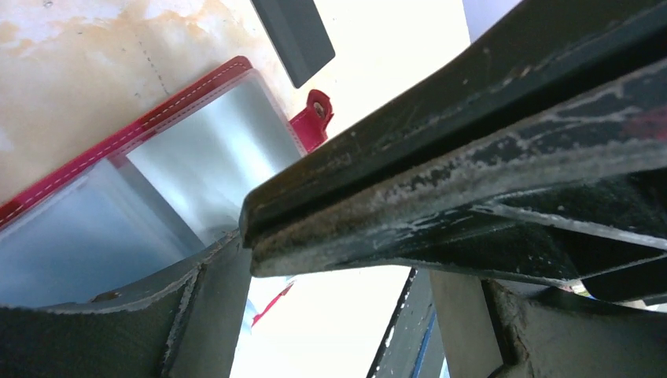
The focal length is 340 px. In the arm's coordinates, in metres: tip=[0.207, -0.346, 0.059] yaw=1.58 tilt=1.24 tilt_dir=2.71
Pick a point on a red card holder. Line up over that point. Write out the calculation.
Red card holder: pixel (140, 202)
Where the gripper would land: (279, 234)
Offset right in the image ≈ -0.067 m
Offset up in the image ≈ 0.010 m
Image right, in the arm's axes = (cos(yaw), sin(yaw)) = (cos(1.58), sin(1.58)) = (-0.009, 1.000)
Image up, in the arm's axes = (-sin(yaw), cos(yaw)) = (-1.000, -0.009)
Move = offset right × image right + offset up × image up = -0.067 × (-0.009, 1.000) + 0.010 × (-1.000, -0.009) = (-0.009, -0.067) m
New position = tip + move = (0.207, -0.346) + (-0.009, -0.067) = (0.198, -0.413) m
Distance to move = √((-0.009)² + (-0.067)²) = 0.068 m
Lined up to begin with (within 0.02 m)? 0.068 ≥ 0.02, so no
